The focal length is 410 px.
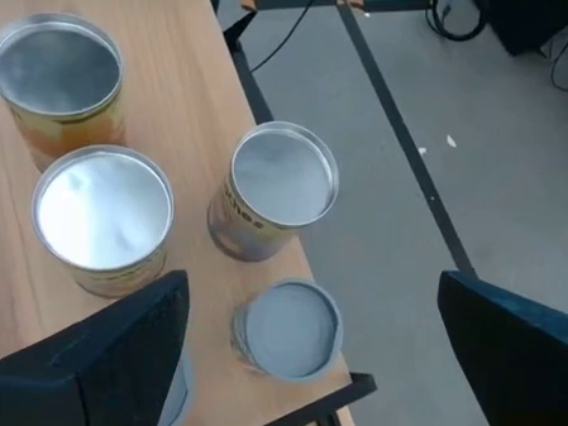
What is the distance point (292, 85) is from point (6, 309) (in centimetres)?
140.5

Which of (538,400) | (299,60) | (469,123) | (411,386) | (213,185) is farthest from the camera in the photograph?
(469,123)

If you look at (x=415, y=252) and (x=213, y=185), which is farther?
(x=415, y=252)

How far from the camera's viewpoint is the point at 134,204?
0.218m

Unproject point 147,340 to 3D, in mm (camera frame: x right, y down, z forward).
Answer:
(-27, 25, 80)

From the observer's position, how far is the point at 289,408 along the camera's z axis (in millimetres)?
296

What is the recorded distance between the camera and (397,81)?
1.813 meters

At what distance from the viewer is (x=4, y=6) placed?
491 millimetres

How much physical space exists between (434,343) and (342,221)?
0.529 m

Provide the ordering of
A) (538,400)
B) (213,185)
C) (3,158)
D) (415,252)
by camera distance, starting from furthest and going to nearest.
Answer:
1. (415,252)
2. (3,158)
3. (213,185)
4. (538,400)

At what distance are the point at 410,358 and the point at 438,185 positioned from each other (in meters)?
0.706

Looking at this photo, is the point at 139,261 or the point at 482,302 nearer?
the point at 482,302

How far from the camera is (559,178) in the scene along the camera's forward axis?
1.919 m

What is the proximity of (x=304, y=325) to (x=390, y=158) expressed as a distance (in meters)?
1.474

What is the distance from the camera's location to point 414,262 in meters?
1.519

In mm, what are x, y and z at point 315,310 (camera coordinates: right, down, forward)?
(21, 65, 274)

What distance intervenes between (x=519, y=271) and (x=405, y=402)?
0.757 metres

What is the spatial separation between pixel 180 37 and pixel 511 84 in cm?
212.1

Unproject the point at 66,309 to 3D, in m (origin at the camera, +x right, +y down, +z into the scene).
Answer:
(-0.216, 0.095, 0.404)

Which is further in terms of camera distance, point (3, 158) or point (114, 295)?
point (3, 158)

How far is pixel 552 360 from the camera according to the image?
0.069 meters

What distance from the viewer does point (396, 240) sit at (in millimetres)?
1529

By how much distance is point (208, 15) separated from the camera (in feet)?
1.291
